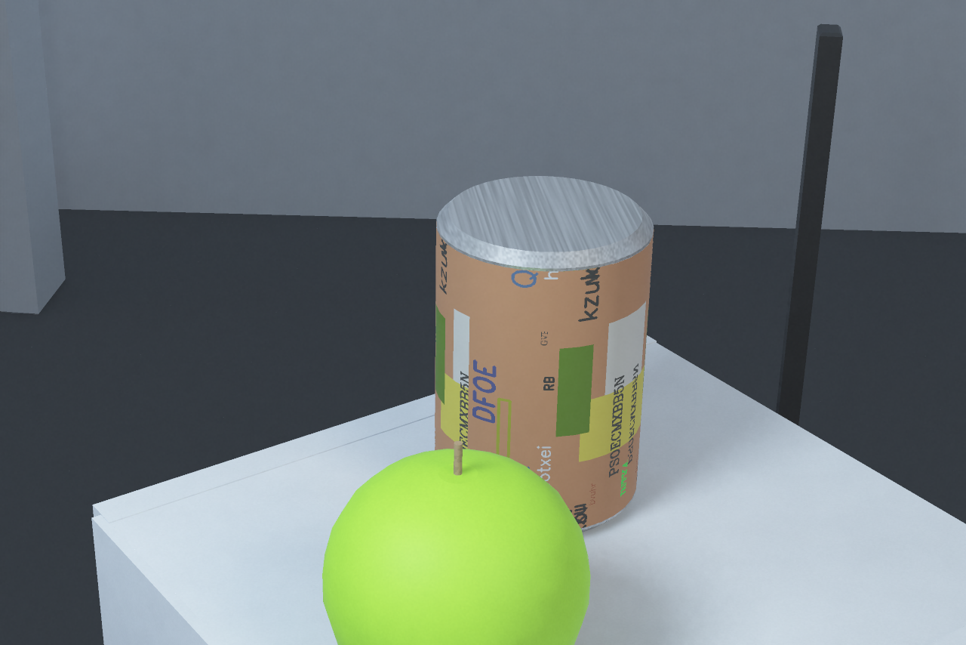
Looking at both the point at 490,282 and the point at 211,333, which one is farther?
the point at 211,333

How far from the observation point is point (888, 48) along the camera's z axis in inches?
147.29

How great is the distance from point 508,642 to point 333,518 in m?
0.146

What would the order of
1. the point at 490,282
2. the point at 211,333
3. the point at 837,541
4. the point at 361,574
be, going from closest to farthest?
the point at 361,574 → the point at 490,282 → the point at 837,541 → the point at 211,333

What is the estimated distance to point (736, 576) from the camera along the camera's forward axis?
1.939 ft

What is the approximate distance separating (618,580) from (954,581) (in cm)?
11.4

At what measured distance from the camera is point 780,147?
3.848 m

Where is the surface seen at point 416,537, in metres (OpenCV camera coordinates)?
(-0.019, 0.060, 0.489)

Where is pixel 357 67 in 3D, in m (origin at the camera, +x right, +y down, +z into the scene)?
(-0.274, -0.556, 3.789)

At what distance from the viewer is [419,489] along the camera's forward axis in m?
0.501

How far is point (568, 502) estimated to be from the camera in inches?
23.61

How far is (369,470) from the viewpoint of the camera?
2.125ft

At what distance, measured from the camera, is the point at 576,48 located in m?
3.758

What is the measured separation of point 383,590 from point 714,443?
218 millimetres

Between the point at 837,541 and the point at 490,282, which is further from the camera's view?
the point at 837,541

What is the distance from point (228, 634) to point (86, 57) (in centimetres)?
339.9

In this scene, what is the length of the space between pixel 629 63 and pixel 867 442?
109.6cm

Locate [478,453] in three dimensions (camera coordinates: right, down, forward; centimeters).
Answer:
(-0.1, 3.9, 52.1)

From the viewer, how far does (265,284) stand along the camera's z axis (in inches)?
142.53

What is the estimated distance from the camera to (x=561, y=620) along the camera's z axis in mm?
498

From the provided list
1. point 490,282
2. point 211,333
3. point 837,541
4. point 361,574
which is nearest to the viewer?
point 361,574

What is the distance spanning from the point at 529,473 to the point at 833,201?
3486 millimetres
